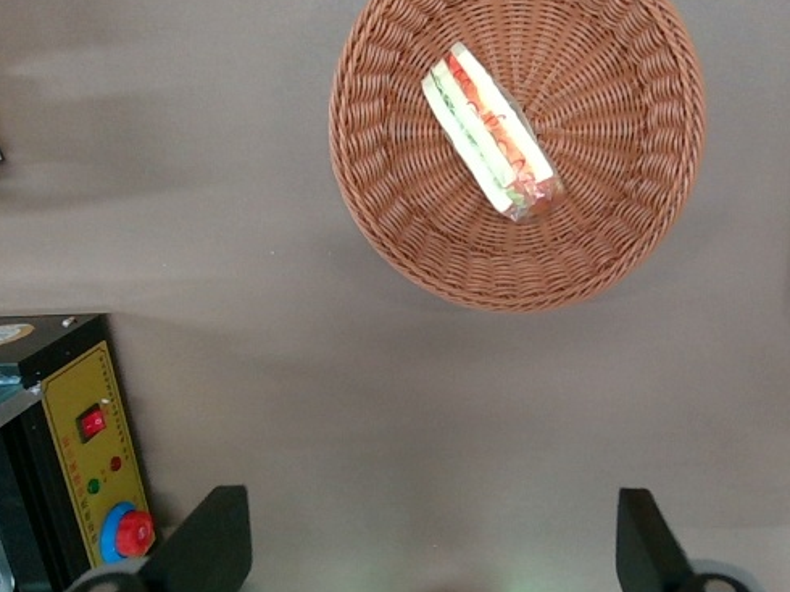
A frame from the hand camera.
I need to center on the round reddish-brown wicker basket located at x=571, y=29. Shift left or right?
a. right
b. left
a
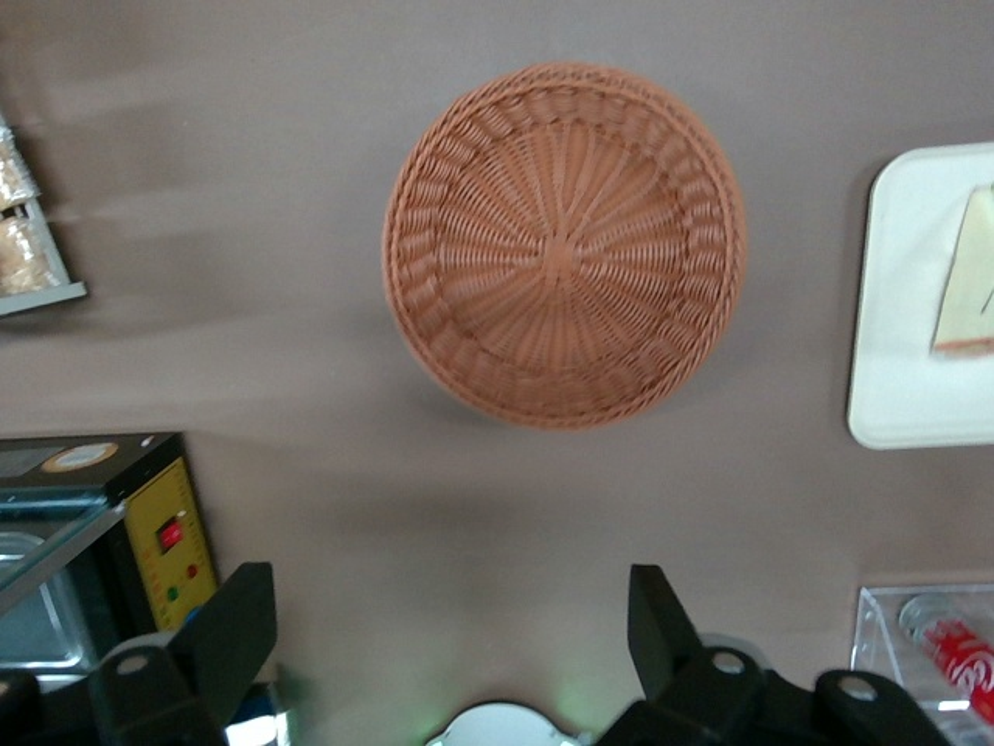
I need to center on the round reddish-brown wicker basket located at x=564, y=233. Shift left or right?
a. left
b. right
b
